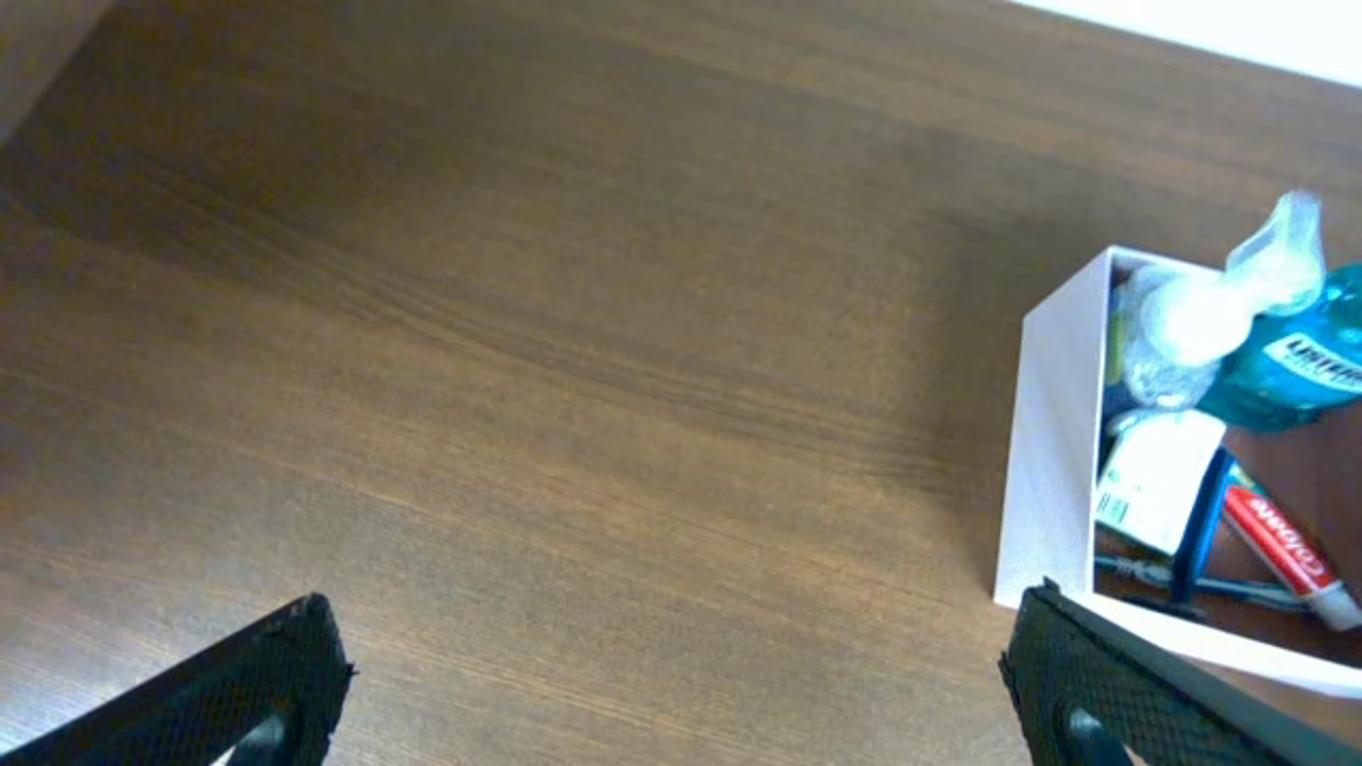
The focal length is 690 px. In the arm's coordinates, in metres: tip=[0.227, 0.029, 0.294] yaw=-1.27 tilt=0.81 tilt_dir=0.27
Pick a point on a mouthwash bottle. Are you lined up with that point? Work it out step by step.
Mouthwash bottle: at (1292, 371)
Where the gripper would land, going straight down: (660, 634)
Gap right in the picture ~ 0.341 m
Gap up in the picture ~ 0.138 m
Picture right, in the arm's axes = (cos(yaw), sin(yaw)) = (cos(-1.27), sin(-1.27)) = (0.296, -0.955)
Picture up, in the arm's axes = (-sin(yaw), cos(yaw)) = (0.955, 0.296)
Move = gap right * picture right + gap up * picture up = 0.341 * (0.296, -0.955) + 0.138 * (0.955, 0.296) = (0.233, -0.285) m
Goal = tip + move = (0.227, 0.029) + (0.233, -0.285) = (0.460, -0.256) m
Distance to move = sqrt(0.233**2 + (-0.285)**2) = 0.368 m
Lined up (within 0.02 m)? 0.368 >= 0.02, so no
